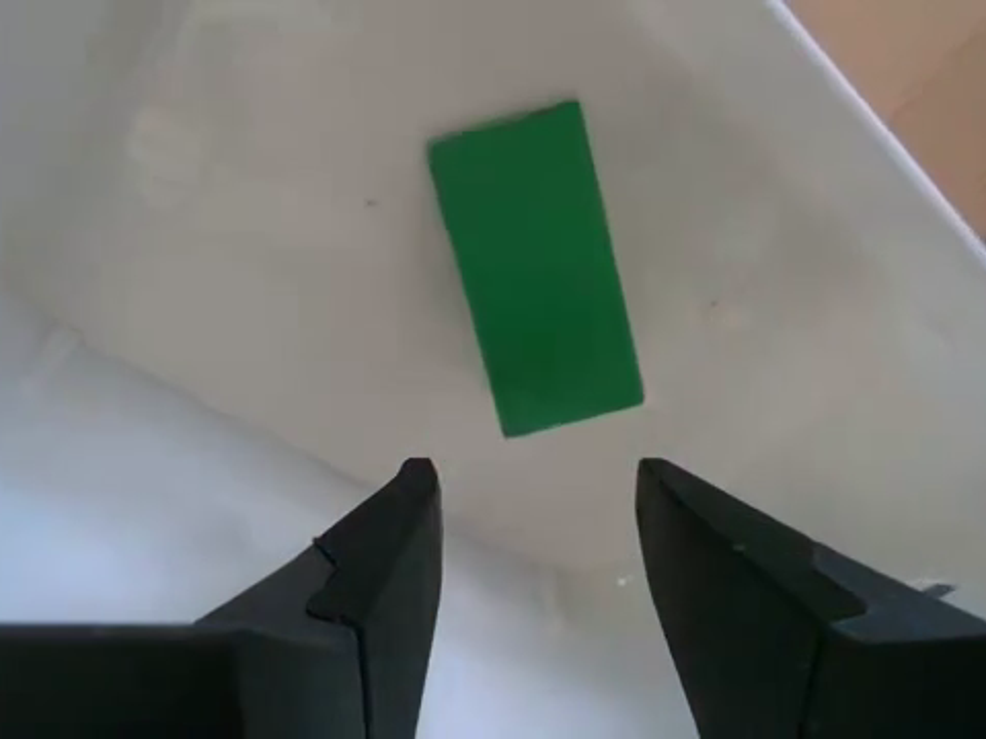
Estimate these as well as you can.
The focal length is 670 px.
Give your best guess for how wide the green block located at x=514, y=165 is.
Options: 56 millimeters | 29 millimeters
29 millimeters

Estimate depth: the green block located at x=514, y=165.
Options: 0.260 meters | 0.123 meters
0.123 meters

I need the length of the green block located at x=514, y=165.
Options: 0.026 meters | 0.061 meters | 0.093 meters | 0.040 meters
0.061 meters

